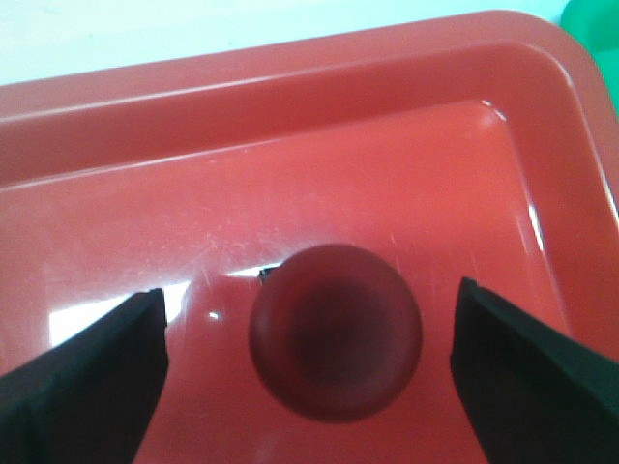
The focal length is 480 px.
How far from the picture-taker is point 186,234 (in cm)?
16.6

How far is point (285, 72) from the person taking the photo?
0.148 metres

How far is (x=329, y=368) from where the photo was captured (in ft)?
0.420

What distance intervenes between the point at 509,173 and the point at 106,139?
5.72 inches

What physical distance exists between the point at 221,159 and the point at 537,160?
117mm

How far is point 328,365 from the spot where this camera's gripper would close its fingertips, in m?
0.015

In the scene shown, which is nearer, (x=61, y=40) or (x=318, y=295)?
(x=318, y=295)

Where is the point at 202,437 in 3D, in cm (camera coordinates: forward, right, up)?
(15.6, -3.5, -7.3)

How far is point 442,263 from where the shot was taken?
17.6cm

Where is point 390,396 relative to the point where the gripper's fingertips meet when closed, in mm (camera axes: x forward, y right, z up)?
(17, 23, -18)

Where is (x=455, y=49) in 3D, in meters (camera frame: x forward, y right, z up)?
(0.157, 0.047, 0.053)

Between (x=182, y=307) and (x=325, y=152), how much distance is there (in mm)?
75

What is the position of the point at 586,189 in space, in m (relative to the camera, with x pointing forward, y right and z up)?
(0.163, 0.094, 0.008)

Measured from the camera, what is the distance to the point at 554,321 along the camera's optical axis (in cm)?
17.6

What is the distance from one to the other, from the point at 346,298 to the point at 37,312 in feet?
0.333

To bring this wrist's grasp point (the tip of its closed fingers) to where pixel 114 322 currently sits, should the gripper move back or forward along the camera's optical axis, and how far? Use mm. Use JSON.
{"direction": "back", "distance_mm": 23}

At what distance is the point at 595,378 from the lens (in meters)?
0.073

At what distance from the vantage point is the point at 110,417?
85mm

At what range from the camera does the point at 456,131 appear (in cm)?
18.4

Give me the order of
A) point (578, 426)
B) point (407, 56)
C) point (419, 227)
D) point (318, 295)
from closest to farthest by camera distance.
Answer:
point (578, 426)
point (318, 295)
point (407, 56)
point (419, 227)

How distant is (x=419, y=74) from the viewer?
6.36 inches

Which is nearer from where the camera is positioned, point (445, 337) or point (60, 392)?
point (60, 392)

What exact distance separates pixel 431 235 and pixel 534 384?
0.099 metres

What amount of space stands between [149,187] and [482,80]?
0.406ft

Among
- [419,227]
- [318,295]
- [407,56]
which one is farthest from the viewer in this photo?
[419,227]

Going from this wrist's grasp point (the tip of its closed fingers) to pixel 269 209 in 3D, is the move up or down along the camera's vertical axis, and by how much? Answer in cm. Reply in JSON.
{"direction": "up", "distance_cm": 3.4}

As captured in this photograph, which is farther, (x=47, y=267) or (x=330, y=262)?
(x=47, y=267)
